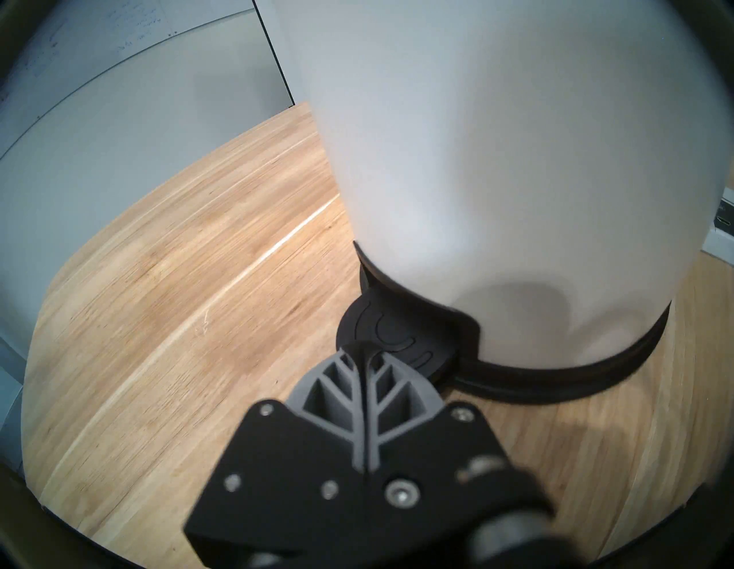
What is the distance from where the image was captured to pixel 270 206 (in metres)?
0.30

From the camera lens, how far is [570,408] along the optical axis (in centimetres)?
10.1

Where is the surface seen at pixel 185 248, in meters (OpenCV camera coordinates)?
(-0.193, -0.032, 0.288)

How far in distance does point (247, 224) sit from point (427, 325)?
23.7 cm

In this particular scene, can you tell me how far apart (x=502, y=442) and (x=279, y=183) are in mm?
335

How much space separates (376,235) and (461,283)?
1.30 inches

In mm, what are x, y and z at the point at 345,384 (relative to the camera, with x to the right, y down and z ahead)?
(-6, 36, 93)

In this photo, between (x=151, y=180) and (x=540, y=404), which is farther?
(x=151, y=180)

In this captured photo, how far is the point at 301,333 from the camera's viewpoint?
165mm

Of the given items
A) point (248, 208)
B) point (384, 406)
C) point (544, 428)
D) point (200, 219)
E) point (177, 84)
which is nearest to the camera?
point (384, 406)

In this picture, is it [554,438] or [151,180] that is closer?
[554,438]

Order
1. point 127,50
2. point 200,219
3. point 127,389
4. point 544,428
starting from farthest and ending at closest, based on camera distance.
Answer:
point 127,50 > point 200,219 > point 127,389 > point 544,428

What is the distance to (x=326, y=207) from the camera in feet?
0.86

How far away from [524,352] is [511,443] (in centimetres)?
3.9

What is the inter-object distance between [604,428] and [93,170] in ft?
6.54

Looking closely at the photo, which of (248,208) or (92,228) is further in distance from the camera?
(92,228)

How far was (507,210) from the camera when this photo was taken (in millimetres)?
64

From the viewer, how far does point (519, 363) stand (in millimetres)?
99

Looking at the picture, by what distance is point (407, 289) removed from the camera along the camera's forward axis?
10.2cm

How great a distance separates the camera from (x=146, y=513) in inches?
4.21

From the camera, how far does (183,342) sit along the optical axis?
0.19m

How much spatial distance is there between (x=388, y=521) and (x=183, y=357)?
184 mm

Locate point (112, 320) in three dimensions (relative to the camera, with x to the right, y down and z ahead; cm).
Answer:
(-24.3, 4.2, 23.5)
